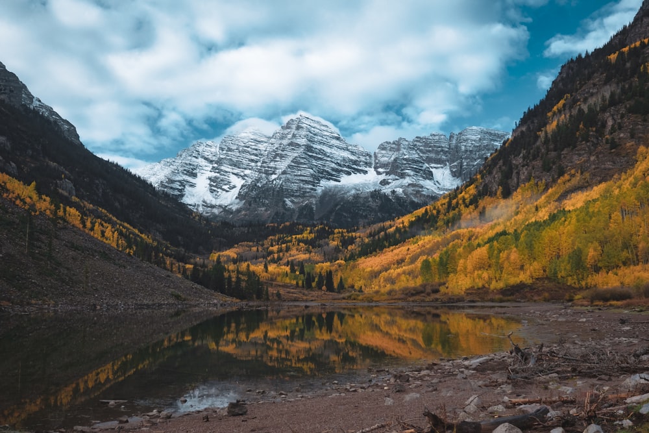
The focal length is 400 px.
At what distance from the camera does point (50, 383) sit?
22.9 metres

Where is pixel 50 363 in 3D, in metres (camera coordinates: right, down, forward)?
(-19.28, 10.38, 28.53)

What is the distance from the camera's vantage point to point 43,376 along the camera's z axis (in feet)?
81.3

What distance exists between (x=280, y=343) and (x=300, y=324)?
2336 centimetres

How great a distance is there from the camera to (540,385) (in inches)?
614

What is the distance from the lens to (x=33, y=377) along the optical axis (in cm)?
2438

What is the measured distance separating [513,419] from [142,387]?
21.2 metres

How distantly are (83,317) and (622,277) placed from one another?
94.3 m

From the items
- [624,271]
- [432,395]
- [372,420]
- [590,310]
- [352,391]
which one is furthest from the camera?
[624,271]

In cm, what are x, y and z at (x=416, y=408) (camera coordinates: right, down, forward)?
(328, 687, 1447)

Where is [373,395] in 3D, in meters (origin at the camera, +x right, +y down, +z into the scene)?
(2.32, 8.45, 19.16)

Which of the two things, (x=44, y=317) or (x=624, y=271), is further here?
(x=624, y=271)

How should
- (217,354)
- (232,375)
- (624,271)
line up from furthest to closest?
(624,271) → (217,354) → (232,375)

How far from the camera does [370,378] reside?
25125 mm

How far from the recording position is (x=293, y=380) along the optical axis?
25.8 meters

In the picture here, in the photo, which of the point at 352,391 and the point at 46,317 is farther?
the point at 46,317

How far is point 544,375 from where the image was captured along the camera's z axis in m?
17.2

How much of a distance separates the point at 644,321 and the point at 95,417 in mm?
44264

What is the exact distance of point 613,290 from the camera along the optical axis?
65500 mm

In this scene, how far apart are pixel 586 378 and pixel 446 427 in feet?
32.9

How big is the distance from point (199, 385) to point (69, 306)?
2615 inches

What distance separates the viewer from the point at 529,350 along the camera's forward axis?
22.1 m

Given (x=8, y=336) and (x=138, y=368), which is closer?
(x=138, y=368)
